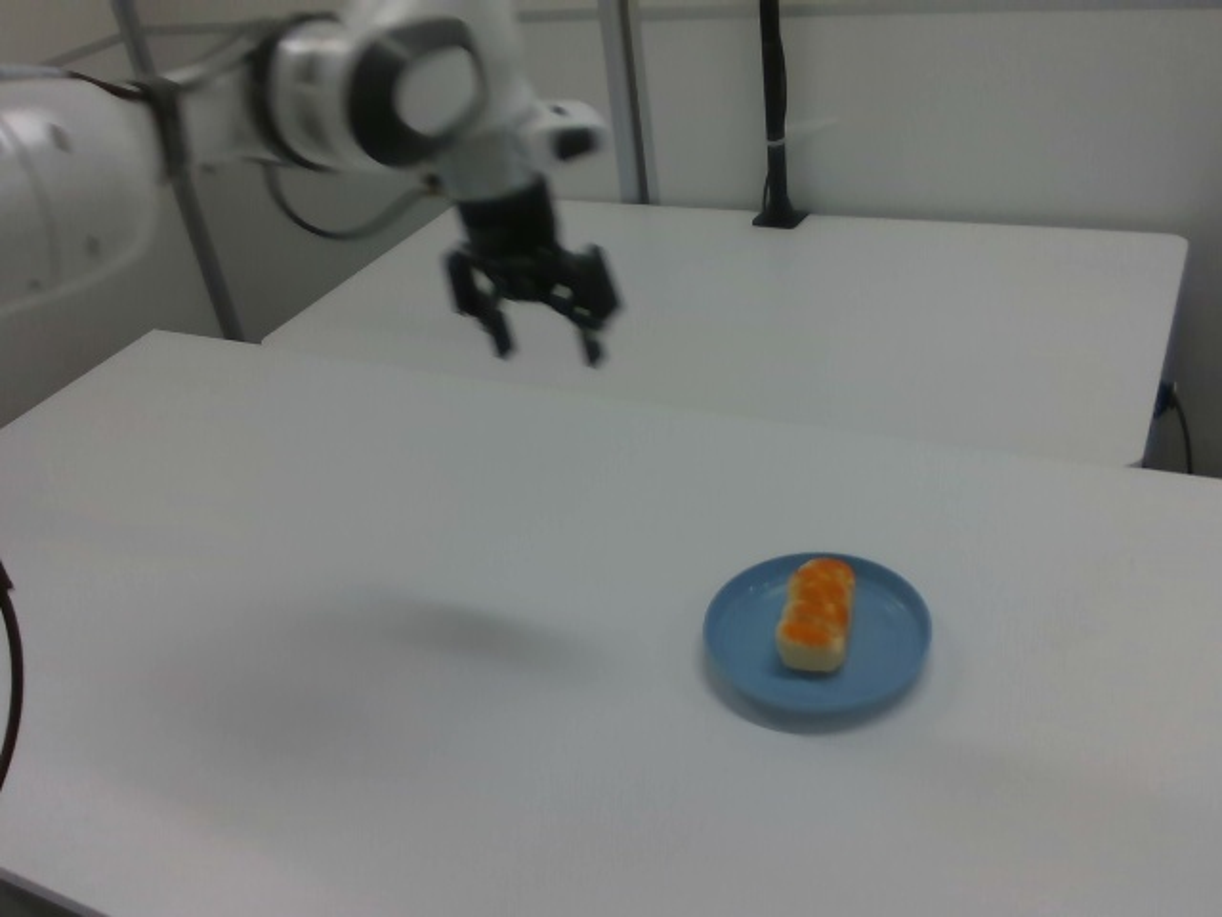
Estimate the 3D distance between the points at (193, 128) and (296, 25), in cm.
9.6
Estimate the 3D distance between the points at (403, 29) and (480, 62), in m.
0.072
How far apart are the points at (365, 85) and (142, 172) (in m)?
0.168
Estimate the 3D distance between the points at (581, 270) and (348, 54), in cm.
24.2
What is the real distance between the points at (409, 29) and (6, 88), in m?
0.253
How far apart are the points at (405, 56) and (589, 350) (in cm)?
29.1
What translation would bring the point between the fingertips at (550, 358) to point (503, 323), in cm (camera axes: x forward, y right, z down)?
0.8, -4.1, -3.0
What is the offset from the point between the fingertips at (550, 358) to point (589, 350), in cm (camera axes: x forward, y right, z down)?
-4.2, 3.3, -0.3
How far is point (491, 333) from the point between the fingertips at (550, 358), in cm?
5.4
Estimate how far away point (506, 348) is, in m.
0.996
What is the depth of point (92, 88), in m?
0.599
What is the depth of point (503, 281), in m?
0.921
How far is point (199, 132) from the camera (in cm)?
75.5
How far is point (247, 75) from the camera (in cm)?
76.7
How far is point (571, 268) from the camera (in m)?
0.898
